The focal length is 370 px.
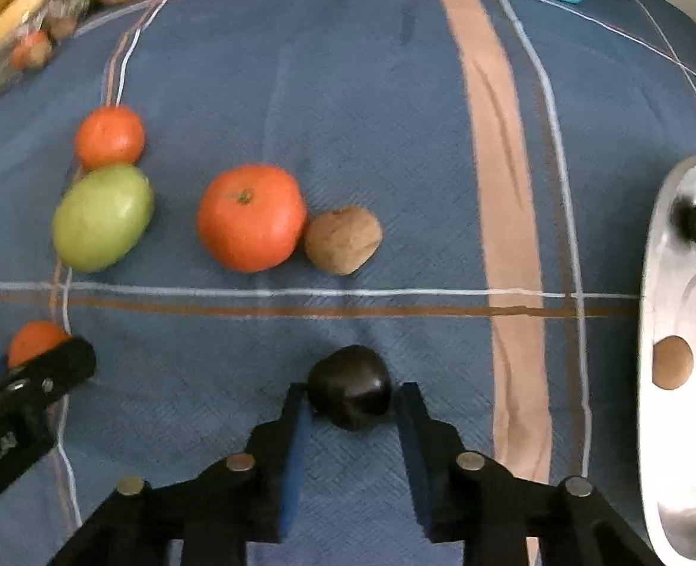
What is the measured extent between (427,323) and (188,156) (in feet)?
0.426

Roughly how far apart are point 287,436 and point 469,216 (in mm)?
109

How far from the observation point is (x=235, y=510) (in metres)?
0.061

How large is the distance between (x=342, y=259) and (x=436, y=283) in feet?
0.129

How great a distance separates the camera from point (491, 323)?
135mm

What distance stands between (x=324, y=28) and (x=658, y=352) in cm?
23.4

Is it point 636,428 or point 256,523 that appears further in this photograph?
point 636,428

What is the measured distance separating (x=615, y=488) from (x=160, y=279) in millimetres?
228

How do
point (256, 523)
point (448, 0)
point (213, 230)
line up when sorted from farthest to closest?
1. point (448, 0)
2. point (213, 230)
3. point (256, 523)

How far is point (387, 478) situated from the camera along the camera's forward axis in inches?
4.82

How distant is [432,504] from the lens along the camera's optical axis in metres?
0.068

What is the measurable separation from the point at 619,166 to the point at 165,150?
0.233 meters

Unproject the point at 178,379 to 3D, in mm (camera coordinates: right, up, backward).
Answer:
(-68, -38, -132)

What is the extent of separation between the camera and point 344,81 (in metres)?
0.157

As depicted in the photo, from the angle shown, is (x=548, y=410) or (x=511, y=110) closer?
(x=548, y=410)

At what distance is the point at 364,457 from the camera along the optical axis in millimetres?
125

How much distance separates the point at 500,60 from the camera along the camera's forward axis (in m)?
0.158

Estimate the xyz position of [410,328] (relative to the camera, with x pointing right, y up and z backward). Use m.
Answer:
(0.023, -0.017, -0.135)

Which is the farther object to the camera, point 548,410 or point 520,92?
point 520,92

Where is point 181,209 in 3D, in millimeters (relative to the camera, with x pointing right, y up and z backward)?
(-73, 33, -147)

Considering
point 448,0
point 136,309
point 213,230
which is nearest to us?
point 213,230

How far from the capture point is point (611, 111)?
15.6 cm

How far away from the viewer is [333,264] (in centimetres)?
12.5
